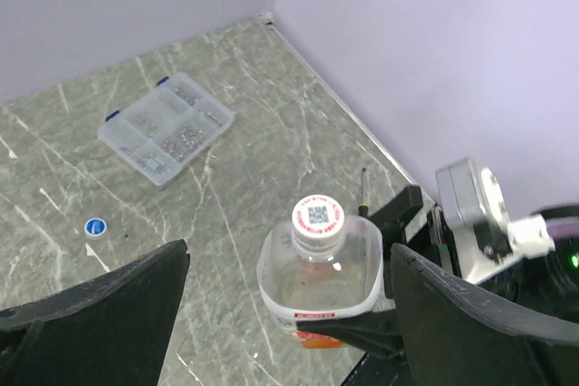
the white cap at pixel (318, 213) breadth	0.028 m
the white cap at pixel (318, 213) z-depth	0.205 m
